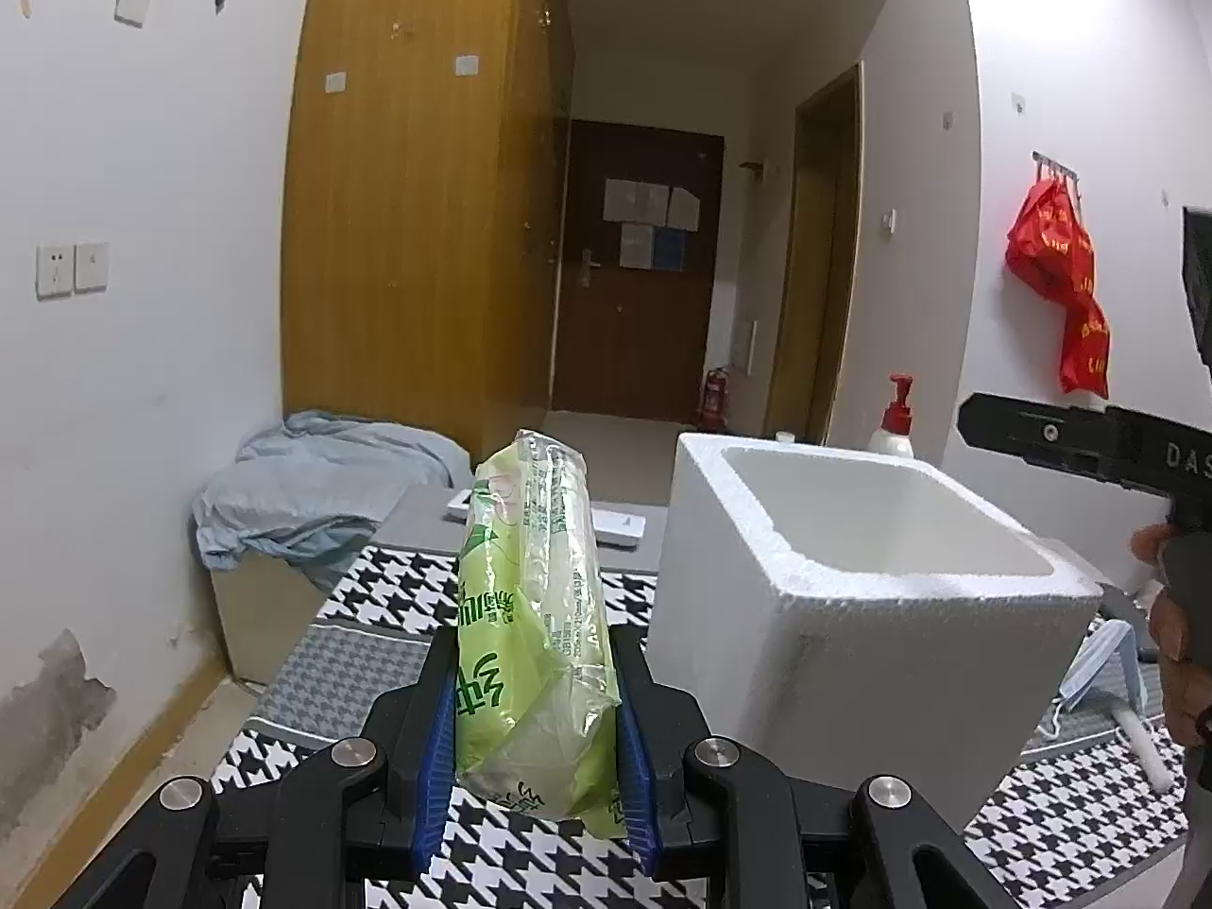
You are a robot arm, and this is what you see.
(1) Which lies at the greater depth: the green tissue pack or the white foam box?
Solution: That would be the white foam box.
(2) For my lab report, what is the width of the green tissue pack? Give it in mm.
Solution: That'd be about 28 mm.
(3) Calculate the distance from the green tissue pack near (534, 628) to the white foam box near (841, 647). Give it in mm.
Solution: Approximately 117 mm.
